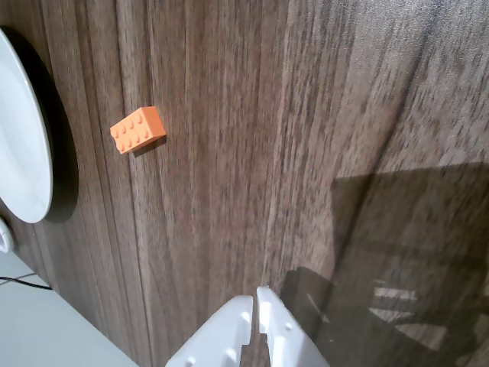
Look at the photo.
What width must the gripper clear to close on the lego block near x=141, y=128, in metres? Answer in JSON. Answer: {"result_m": 0.019}
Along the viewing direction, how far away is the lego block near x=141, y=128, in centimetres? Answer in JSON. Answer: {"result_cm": 14.9}
